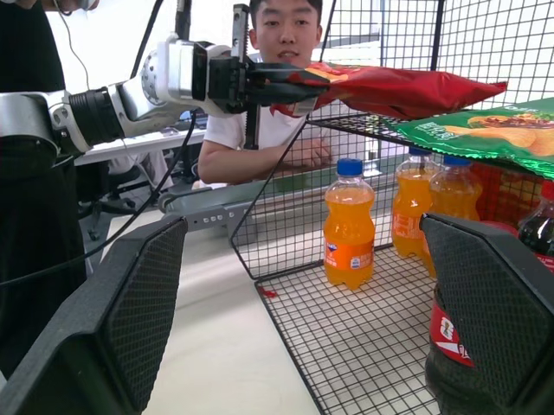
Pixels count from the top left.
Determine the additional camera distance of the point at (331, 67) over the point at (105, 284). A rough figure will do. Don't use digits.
twenty-six centimetres
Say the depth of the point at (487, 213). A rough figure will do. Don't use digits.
thirty-eight centimetres
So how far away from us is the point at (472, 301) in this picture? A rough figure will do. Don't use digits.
eight centimetres
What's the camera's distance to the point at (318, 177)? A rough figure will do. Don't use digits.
sixty-three centimetres
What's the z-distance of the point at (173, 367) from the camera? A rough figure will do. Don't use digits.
thirty-three centimetres
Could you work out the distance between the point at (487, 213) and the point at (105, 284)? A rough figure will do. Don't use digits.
forty-two centimetres
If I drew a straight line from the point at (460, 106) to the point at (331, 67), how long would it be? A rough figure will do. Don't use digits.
twelve centimetres
